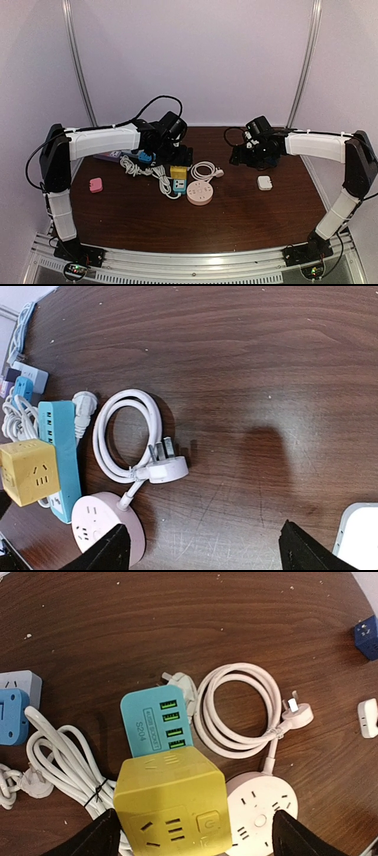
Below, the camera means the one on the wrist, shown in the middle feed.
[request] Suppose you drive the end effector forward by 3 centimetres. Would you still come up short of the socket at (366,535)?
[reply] no
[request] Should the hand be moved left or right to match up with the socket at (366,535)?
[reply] right
